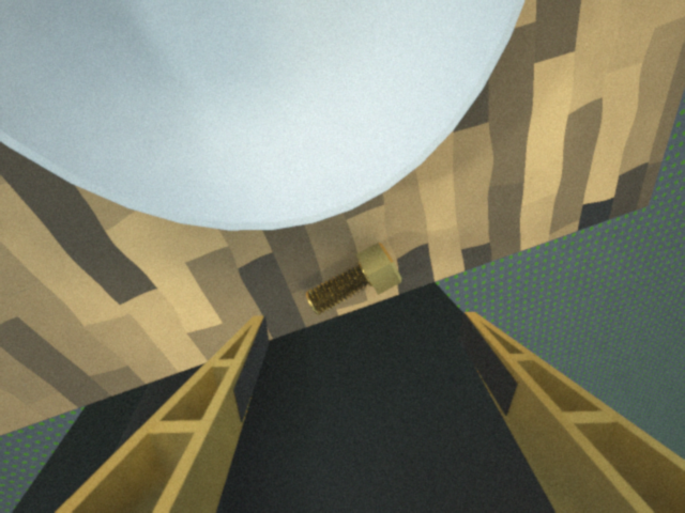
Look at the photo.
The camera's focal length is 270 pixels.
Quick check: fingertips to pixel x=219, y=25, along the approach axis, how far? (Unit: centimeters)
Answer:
3.9 cm
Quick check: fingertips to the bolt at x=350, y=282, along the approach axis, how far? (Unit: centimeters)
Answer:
4.2 cm
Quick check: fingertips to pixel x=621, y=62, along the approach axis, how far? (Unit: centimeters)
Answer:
7.7 cm
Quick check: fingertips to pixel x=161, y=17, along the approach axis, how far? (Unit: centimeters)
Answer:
3.6 cm
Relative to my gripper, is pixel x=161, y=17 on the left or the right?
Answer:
Left
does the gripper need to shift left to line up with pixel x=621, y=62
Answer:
Nope
